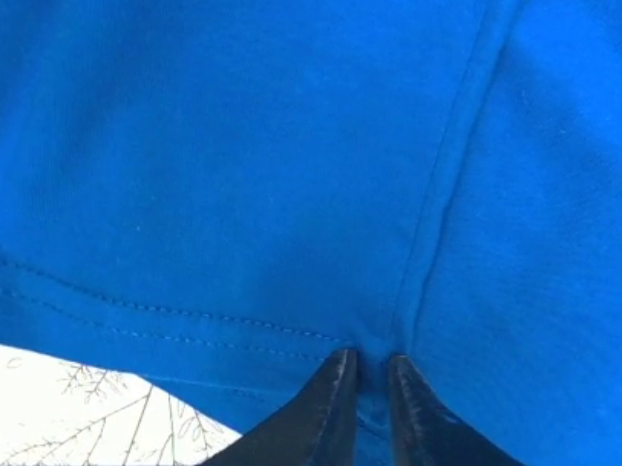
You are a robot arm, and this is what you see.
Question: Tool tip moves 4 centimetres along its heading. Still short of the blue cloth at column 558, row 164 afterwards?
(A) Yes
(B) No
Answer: B

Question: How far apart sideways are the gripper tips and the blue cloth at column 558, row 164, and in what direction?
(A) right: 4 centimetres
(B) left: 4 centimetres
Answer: A

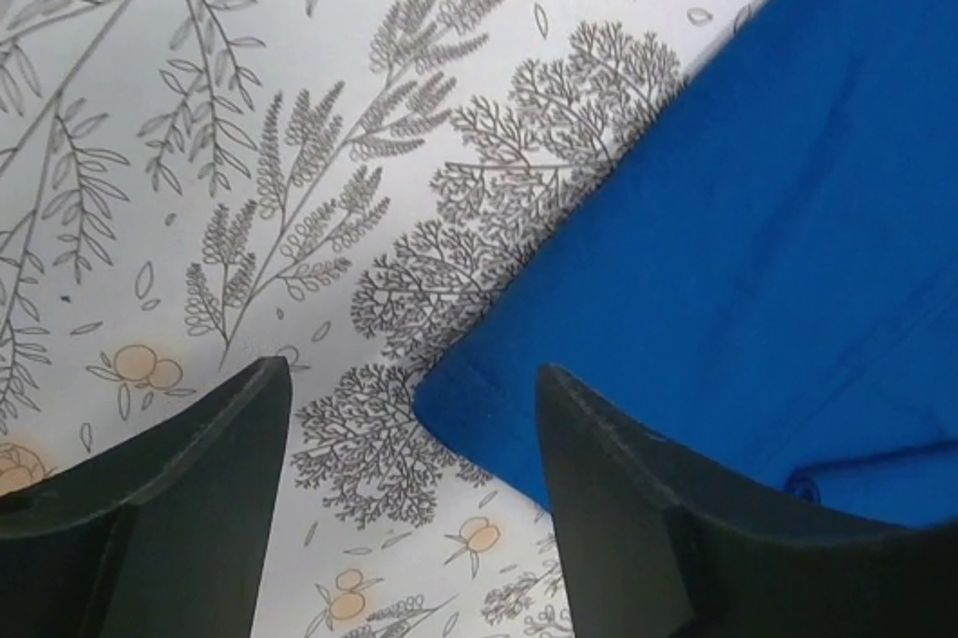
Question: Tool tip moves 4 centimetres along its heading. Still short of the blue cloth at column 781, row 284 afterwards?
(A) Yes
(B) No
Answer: A

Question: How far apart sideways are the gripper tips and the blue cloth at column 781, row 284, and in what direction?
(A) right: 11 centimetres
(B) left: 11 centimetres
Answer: A

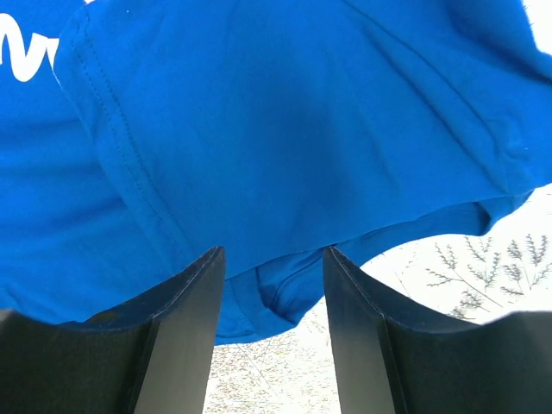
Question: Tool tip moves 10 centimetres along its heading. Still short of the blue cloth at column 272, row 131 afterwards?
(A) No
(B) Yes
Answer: A

